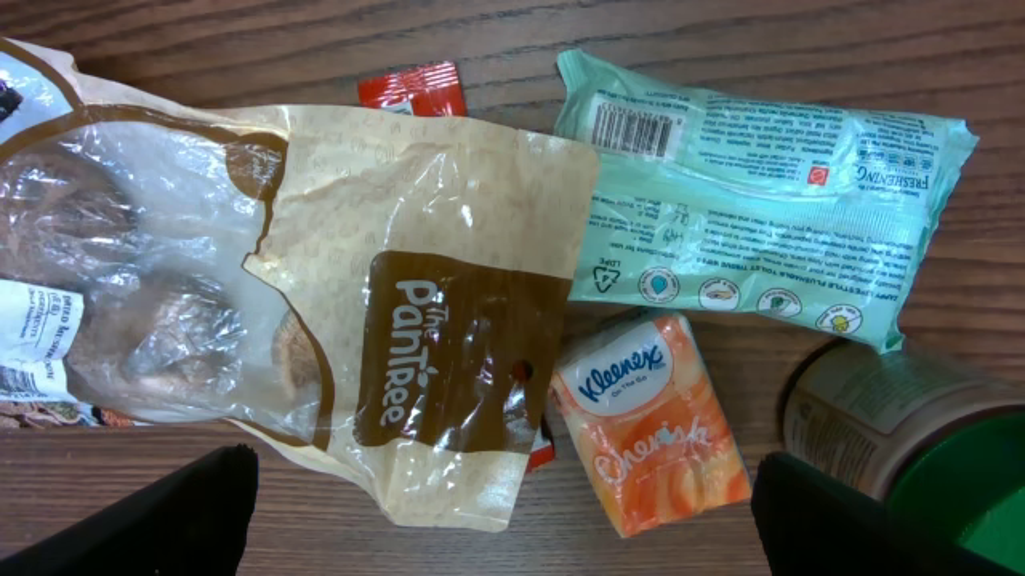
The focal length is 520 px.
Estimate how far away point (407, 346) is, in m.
0.171
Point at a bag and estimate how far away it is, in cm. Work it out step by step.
Pixel: (771, 200)
Edge pixels: (729, 311), (767, 103)
Apparent size = √((767 - 729)² + (311 - 103)²) = 211 px
Real size ≈ 6.4 cm
Depth = focal length × real size / apparent size = 520 × 6.4 / 211 = 15.8 cm
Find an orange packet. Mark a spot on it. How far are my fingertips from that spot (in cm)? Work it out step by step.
Where the fingertips would meet: at (507, 476), depth ≈ 9.5 cm
Orange packet: at (631, 384), depth ≈ 17.4 cm
Forward = object depth - fingertip depth = 17.4 - 9.5 = 7.9 cm
Right of the fingertips ≈ 4.2 cm
Down from the fingertips ≈ -0.2 cm
Distance = √(forward² + right² + down²) = √(7.9² + 4.2² + (-0.2)²) = 8.9 cm
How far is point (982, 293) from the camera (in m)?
0.189
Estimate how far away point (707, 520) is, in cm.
21.7
